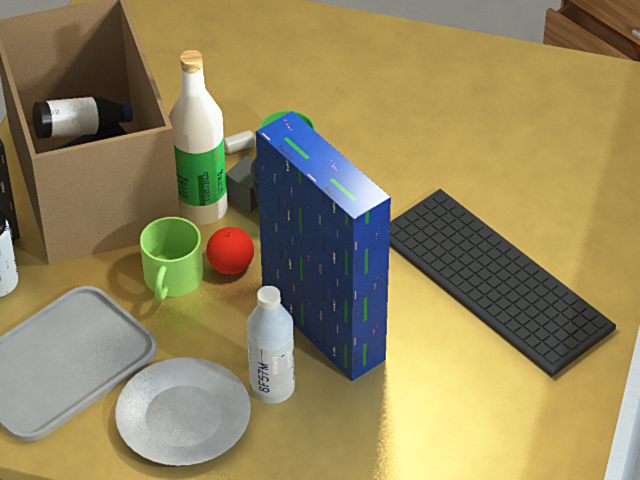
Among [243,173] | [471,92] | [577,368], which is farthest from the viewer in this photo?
[471,92]

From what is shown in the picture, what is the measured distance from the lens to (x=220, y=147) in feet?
9.204

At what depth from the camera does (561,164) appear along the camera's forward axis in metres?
2.975

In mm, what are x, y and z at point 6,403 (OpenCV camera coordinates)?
(-430, 224, 2668)

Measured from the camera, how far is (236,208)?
2917mm

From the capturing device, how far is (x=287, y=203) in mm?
2585

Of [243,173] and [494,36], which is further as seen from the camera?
[494,36]

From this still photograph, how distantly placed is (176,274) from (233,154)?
0.299 metres

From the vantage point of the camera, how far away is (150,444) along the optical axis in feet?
8.564

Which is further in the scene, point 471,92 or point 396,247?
point 471,92

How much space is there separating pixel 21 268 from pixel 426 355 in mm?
607

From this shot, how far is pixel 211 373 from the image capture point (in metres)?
2.689

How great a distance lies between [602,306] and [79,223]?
0.759m

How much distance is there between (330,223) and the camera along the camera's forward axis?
2509 mm

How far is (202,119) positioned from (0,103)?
1.453m

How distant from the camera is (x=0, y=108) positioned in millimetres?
4095

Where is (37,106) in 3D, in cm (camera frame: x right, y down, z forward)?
(-41.5, -19.6, 285.7)
